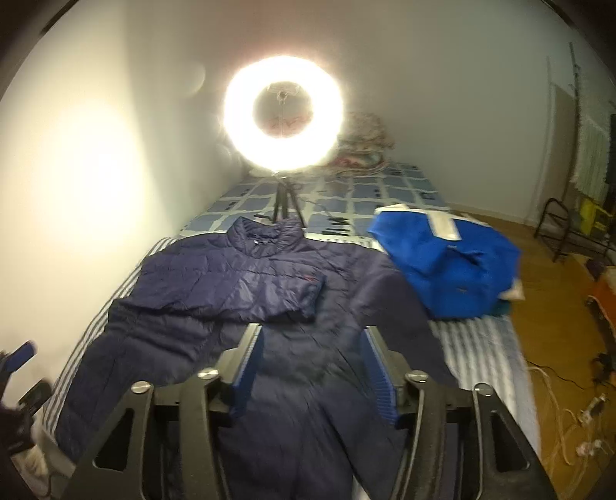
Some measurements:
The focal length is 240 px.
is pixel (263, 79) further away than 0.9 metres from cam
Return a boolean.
False

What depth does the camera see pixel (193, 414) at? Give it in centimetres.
5.4 centimetres

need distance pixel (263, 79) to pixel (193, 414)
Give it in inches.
23.5 inches

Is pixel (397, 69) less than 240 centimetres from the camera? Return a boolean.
True

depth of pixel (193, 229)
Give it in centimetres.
73.0 centimetres

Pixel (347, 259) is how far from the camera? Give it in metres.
0.491 metres

